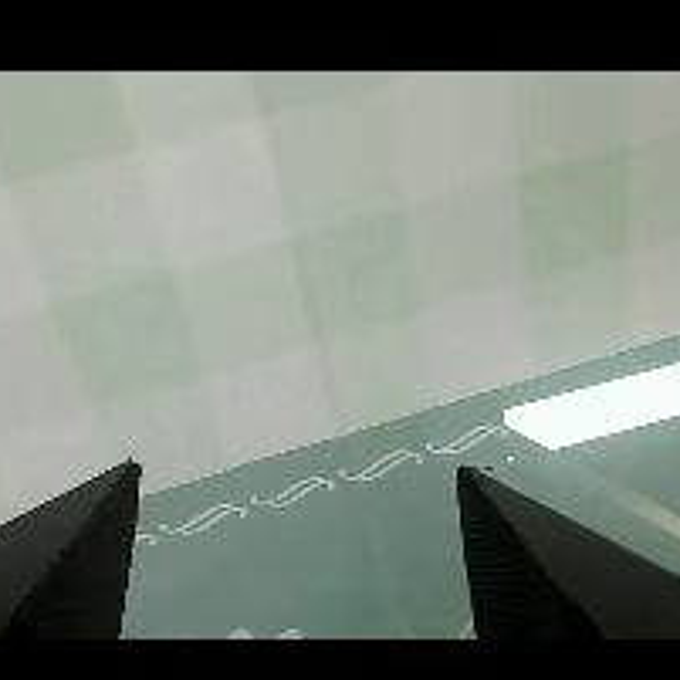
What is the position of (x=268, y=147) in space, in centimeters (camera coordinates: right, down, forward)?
(-2.2, -5.9, 25.0)

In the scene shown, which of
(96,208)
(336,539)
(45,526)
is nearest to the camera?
(45,526)

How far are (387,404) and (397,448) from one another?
2.0cm

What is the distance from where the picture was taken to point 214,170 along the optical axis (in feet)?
0.82

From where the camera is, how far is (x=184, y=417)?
0.28m

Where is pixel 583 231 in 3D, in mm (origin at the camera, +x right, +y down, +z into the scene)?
(85, -38, 287)

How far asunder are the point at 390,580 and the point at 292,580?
0.04 metres

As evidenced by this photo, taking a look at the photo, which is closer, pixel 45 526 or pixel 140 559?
pixel 45 526

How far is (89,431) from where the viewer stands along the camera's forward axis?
274 mm

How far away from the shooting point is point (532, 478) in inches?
12.90

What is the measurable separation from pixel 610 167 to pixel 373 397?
4.44 inches

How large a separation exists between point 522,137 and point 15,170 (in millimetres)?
158

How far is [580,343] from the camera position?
0.31m

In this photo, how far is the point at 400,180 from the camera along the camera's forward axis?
264mm

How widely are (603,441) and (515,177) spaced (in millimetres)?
119

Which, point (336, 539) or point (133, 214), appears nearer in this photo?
point (133, 214)

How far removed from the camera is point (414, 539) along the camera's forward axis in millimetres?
328

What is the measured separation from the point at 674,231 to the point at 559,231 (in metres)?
0.04

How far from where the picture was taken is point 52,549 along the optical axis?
0.09m

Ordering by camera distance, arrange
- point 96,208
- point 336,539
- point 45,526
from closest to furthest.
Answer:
1. point 45,526
2. point 96,208
3. point 336,539

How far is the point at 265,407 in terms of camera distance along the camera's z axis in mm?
287

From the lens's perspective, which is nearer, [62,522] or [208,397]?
[62,522]

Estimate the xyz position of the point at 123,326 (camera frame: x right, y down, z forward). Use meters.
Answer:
(-0.070, -0.004, 0.262)
